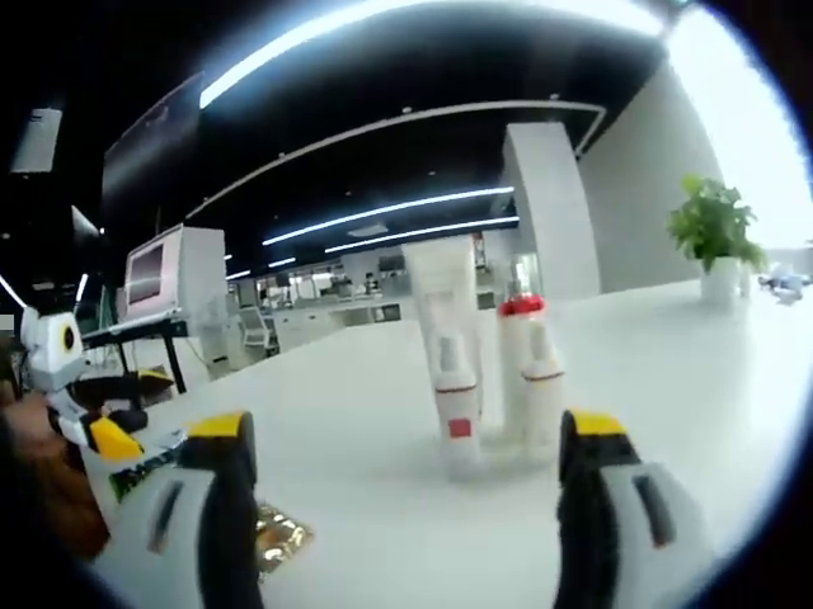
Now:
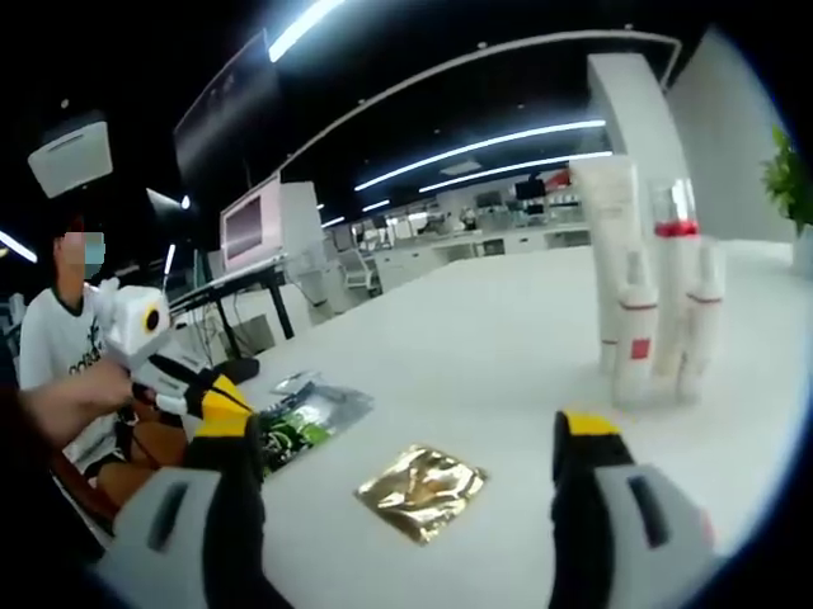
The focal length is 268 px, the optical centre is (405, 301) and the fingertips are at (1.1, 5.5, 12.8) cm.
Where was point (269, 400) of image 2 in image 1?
[154, 451]
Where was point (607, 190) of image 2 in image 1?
[438, 275]
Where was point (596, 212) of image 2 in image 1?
[424, 296]
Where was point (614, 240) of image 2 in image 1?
[439, 324]
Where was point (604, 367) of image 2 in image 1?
[441, 442]
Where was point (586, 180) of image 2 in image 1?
[416, 265]
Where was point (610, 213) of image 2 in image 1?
[439, 297]
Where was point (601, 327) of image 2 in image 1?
[437, 405]
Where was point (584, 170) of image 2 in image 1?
[417, 254]
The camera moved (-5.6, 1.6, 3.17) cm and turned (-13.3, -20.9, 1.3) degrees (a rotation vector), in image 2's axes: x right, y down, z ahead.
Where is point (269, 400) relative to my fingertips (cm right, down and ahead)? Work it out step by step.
Match in image 1: (154, 451)
Lens distortion: too large to triangulate
Depth ≈ 28.8 cm
Right of the camera ≈ -17.0 cm
Down from the camera ≈ 12.5 cm
From the fingertips = (right, down, depth) - fingertips = (-17.0, 12.5, 28.8) - (1.1, 5.5, 12.8) = (-18.1, 7.0, 16.0) cm
Is that point where the fingertips would close? no
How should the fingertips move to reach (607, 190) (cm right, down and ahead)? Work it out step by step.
Match in image 1: (438, 275)
Lens distortion: too large to triangulate
Depth ≈ 14.8 cm
Right of the camera ≈ 15.5 cm
Down from the camera ≈ -8.5 cm
From the fingertips = (right, down, depth) - fingertips = (15.5, -8.5, 14.8) - (1.1, 5.5, 12.8) = (14.4, -14.0, 2.0) cm
Is that point where the fingertips would close? no
